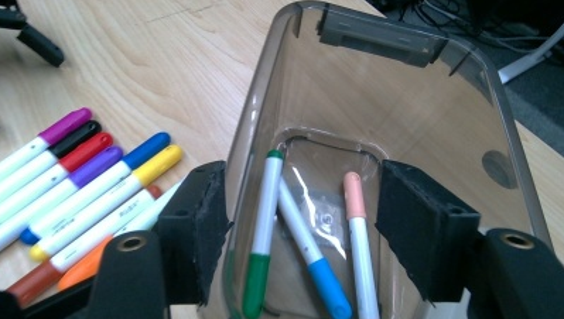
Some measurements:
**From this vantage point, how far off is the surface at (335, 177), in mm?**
305 millimeters.

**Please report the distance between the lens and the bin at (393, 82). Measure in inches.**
10.7 inches.

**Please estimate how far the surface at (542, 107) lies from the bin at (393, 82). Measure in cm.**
158.7 centimeters.

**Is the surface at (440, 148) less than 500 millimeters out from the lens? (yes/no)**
Yes.

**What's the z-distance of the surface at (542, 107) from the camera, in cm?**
141.5 centimeters.

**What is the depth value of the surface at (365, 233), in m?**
0.260 meters.

